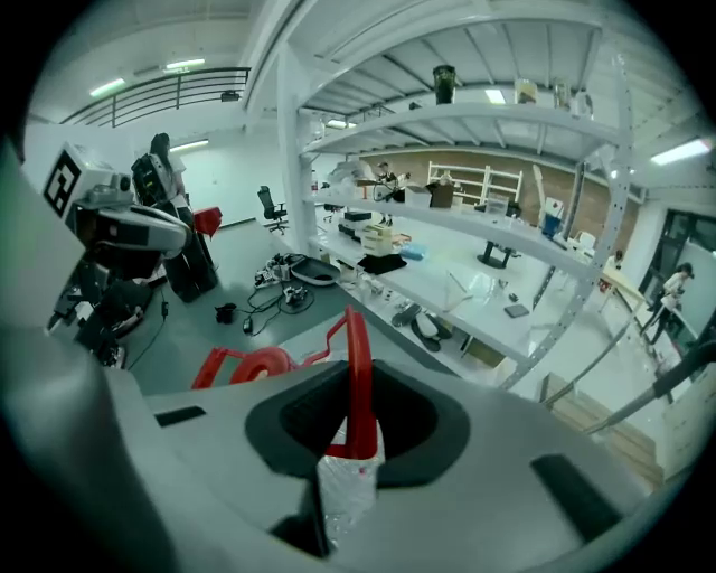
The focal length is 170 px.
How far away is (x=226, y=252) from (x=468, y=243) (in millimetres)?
4721

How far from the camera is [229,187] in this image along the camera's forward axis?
138.84 inches

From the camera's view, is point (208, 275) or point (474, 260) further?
point (474, 260)

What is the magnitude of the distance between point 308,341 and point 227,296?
1179 mm

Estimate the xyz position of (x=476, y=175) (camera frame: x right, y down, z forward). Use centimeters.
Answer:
(346.9, -315.1, 397.1)

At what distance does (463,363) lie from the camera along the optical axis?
931 mm

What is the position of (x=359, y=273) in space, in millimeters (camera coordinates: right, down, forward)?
(-3, -74, 1820)

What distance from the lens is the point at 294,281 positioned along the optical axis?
1.513 metres

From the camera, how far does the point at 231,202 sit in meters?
3.713

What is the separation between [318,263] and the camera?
5.249 feet

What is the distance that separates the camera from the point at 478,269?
7.717 feet

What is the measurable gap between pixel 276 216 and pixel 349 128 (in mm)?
3731

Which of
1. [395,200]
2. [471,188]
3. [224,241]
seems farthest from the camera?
[471,188]

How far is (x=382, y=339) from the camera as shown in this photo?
0.775m

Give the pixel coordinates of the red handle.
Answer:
(359, 381)

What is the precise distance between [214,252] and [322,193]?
2.460 m

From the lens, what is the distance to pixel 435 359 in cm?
82.1

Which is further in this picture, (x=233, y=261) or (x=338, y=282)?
(x=233, y=261)
